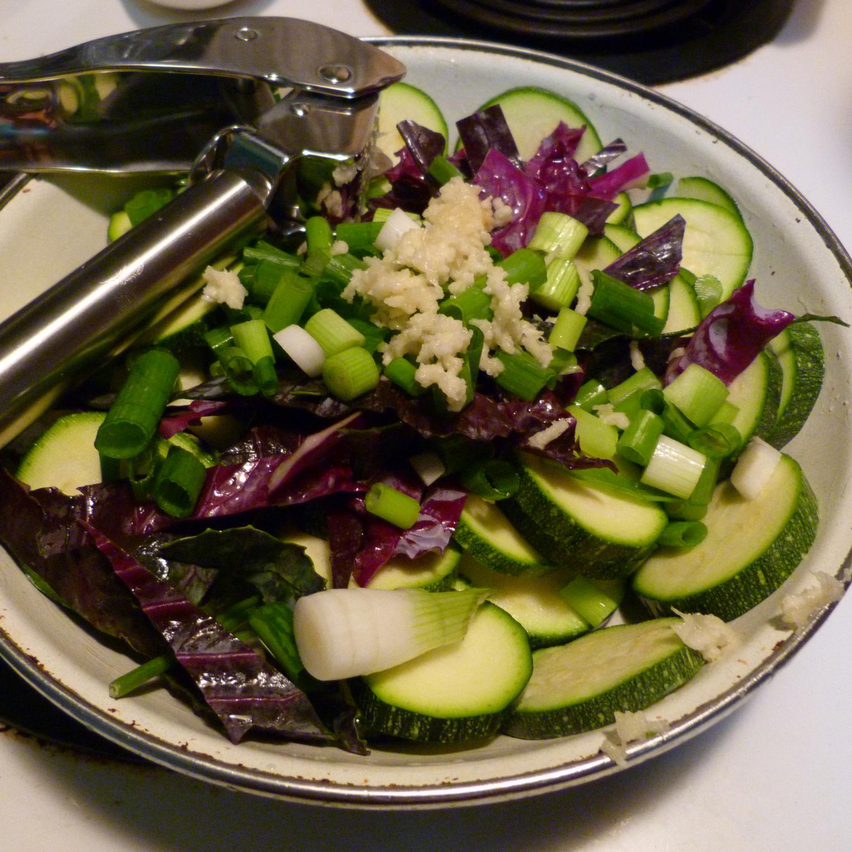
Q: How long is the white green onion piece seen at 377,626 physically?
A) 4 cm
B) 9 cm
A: A) 4 cm
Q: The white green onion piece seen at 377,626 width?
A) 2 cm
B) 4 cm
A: A) 2 cm
